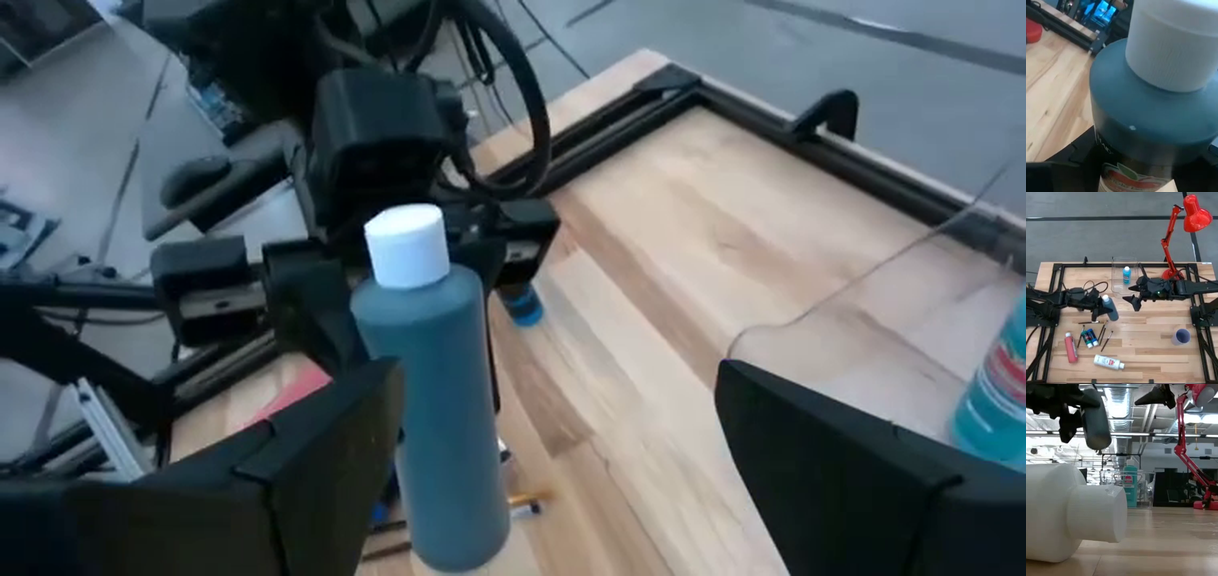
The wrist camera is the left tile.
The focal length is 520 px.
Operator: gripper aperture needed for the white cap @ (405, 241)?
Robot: I'd put it at 0.027 m.
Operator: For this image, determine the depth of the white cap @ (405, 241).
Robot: About 0.171 m.
